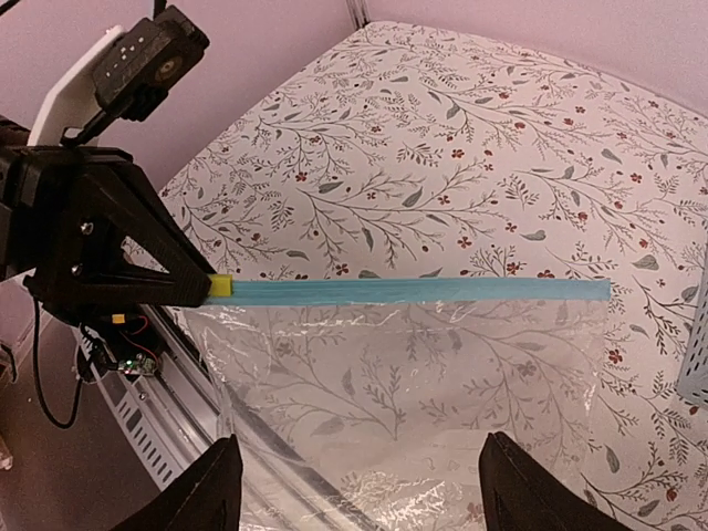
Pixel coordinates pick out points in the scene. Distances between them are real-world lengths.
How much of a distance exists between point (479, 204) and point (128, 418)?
477 mm

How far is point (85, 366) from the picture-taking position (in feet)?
1.364

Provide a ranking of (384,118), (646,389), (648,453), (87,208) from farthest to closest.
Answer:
(384,118) → (646,389) → (648,453) → (87,208)

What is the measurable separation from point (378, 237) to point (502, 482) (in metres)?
0.347

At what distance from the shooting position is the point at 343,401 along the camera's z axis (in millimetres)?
327

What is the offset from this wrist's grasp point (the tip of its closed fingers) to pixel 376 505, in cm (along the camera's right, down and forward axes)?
(1.6, 14.9, 17.7)

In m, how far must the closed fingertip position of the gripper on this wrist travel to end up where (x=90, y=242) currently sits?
0.145

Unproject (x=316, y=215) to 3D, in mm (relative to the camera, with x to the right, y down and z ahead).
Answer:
(-46, -58, 452)

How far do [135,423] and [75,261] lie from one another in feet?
1.026

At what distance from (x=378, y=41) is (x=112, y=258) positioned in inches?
27.16

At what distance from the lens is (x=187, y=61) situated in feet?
0.481

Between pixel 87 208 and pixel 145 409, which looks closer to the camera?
pixel 87 208

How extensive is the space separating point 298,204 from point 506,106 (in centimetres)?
32.5

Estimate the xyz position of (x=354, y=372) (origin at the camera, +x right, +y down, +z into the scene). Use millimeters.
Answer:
(-1, 101, 339)

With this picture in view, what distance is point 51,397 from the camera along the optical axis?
40.3 cm

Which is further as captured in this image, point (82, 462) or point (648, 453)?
point (82, 462)

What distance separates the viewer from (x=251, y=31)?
1.974 feet

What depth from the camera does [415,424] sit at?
0.301 m

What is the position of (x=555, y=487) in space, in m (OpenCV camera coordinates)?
(0.042, 0.046, 0.061)

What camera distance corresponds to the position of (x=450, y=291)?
6.94 inches

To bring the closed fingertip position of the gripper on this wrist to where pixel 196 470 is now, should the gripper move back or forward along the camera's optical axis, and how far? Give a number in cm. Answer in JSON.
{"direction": "back", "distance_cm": 2.1}

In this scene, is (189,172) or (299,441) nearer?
(299,441)

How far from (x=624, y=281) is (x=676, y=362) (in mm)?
99

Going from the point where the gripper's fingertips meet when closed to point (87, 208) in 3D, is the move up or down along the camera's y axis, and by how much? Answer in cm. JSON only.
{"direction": "up", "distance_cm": 7.6}

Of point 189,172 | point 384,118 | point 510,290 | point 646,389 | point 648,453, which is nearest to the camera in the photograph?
point 510,290

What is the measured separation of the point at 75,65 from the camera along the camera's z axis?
0.116 m

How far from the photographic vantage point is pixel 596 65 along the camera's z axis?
1.639ft
